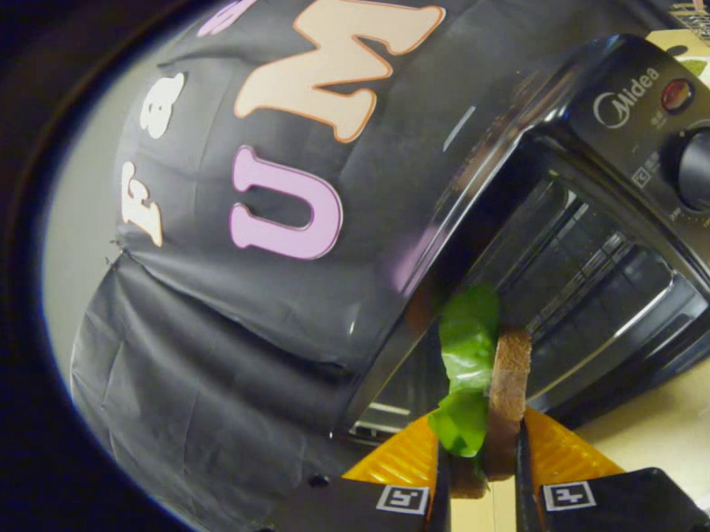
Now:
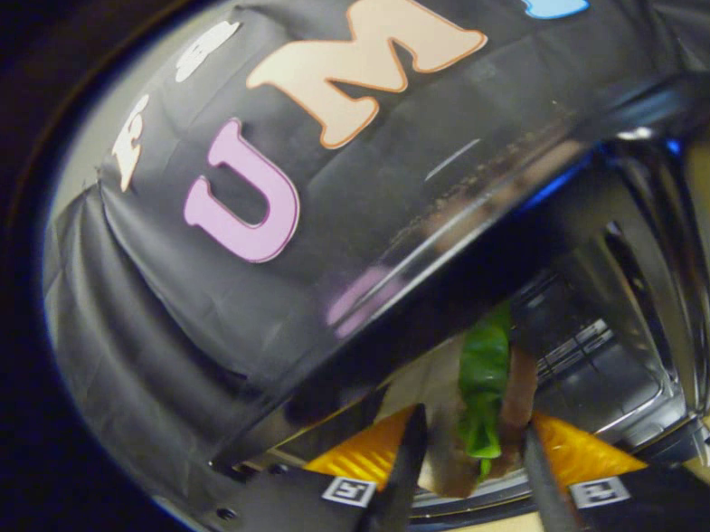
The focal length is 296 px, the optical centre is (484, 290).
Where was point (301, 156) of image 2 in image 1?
[323, 156]
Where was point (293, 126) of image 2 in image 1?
[302, 134]
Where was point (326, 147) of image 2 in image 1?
[343, 141]
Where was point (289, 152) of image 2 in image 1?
[310, 156]
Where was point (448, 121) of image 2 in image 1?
[445, 88]
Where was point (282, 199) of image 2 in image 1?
[321, 197]
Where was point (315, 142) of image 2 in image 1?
[331, 141]
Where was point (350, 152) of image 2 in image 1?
[367, 139]
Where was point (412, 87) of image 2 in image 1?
[398, 69]
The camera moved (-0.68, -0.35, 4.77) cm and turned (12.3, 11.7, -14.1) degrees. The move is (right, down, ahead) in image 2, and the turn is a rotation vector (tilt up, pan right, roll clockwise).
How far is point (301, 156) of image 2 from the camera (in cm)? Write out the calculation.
Match in image 1: (323, 156)
Lens distortion: too large to triangulate
Estimated depth ≈ 40.6 cm
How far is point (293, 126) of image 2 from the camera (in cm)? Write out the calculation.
Match in image 1: (302, 134)
Lens distortion: too large to triangulate
Estimated depth ≈ 36.6 cm
